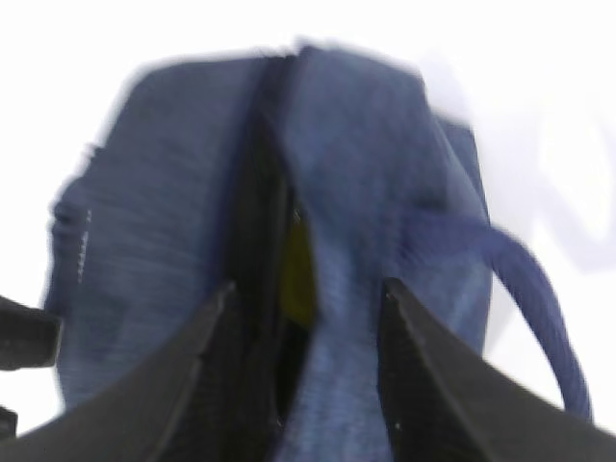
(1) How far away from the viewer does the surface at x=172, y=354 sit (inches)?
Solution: The surface at x=172, y=354 sits about 3 in away.
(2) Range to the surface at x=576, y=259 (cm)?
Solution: Roughly 28 cm from the viewpoint.
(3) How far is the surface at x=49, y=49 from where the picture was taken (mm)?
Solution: It's 471 mm away.
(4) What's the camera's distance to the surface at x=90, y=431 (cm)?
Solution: The surface at x=90, y=431 sits about 6 cm away.
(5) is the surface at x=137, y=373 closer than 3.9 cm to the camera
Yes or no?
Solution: no
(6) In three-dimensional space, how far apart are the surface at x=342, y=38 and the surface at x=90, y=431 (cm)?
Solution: About 32 cm apart.
